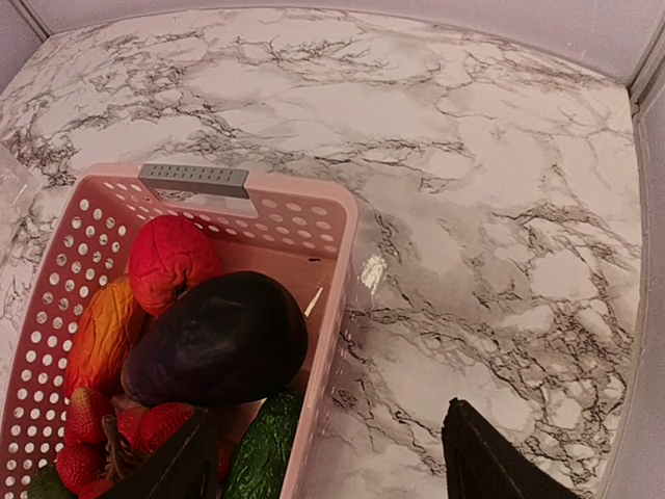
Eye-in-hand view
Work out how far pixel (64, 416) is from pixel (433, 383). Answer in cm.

Pixel (64, 416) and pixel (433, 383) sit about 28.1 centimetres from each other.

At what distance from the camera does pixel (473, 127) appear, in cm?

Pixel (473, 127) sits 28.1 centimetres from the camera.

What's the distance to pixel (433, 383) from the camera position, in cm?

Along the camera's viewing axis, pixel (433, 383) is 21.2 centimetres out.

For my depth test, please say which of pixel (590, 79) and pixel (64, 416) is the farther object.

Of pixel (590, 79) and pixel (64, 416), the camera is farther from pixel (590, 79).

